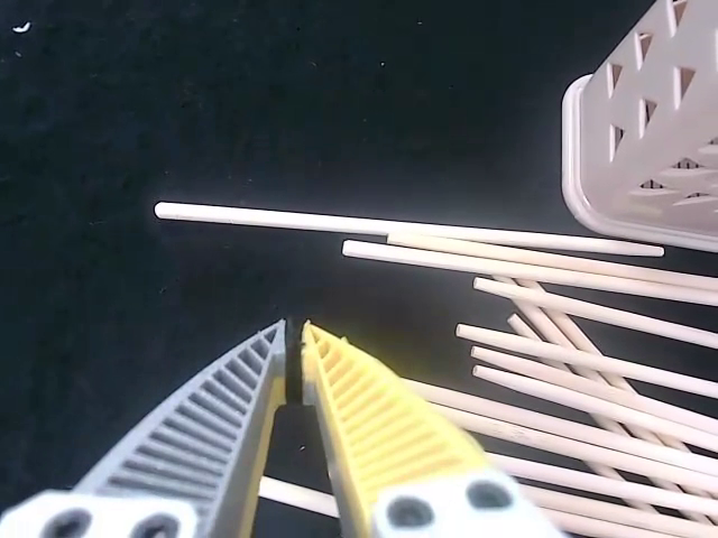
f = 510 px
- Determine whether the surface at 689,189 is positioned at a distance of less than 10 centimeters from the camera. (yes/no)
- No.
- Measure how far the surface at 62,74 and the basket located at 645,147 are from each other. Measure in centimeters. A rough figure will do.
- 22 centimeters.
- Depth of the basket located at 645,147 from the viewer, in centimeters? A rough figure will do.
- 17 centimeters.
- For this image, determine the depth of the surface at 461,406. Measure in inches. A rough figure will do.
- 7 inches.
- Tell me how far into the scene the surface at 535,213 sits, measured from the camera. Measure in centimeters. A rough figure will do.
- 20 centimeters.
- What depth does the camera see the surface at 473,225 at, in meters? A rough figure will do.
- 0.20 meters.
